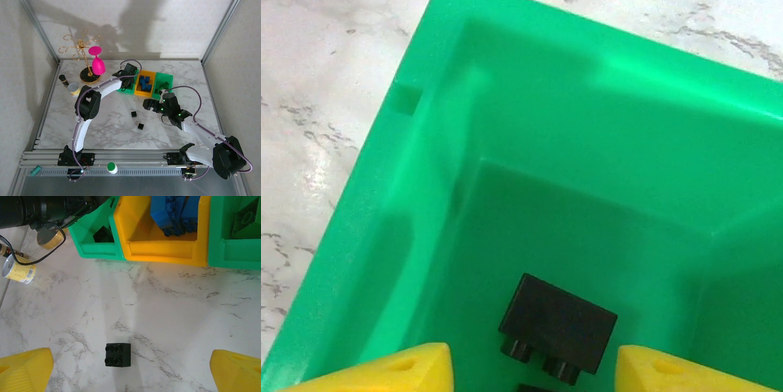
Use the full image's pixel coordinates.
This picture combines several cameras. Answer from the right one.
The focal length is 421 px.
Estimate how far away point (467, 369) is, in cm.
14.9
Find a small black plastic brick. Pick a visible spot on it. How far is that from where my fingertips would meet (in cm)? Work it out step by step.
Where the fingertips would meet: pixel (535, 366), depth ≈ 9.5 cm
Small black plastic brick: pixel (558, 329), depth ≈ 12.5 cm
Ahead = object depth − fingertip depth = 12.5 − 9.5 = 3.0 cm
Right of the fingertips ≈ 0.7 cm
Down from the fingertips ≈ -0.2 cm
Distance = √(ahead² + right² + down²) = √(3.0² + 0.7² + (-0.2)²) = 3.1 cm
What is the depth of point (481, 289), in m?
0.156
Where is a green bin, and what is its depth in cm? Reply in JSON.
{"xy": [382, 227], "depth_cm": 8.5}
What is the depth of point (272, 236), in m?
0.158
